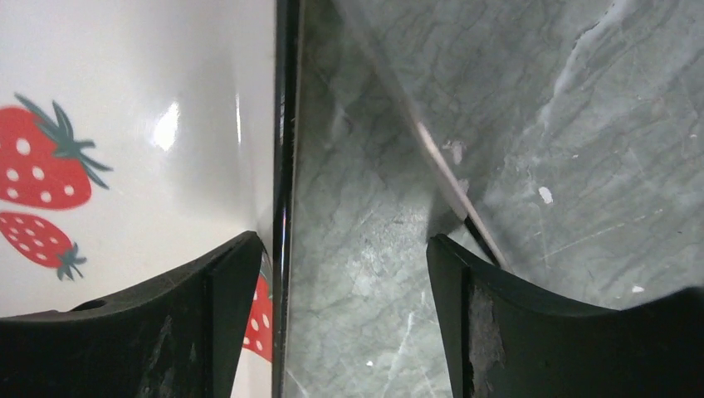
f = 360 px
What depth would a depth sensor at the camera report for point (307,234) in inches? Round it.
6
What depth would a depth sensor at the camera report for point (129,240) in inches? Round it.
7
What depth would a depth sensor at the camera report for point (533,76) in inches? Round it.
5
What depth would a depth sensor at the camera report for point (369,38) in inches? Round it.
5
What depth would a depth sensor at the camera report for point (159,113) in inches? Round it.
5
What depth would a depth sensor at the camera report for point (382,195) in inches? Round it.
6
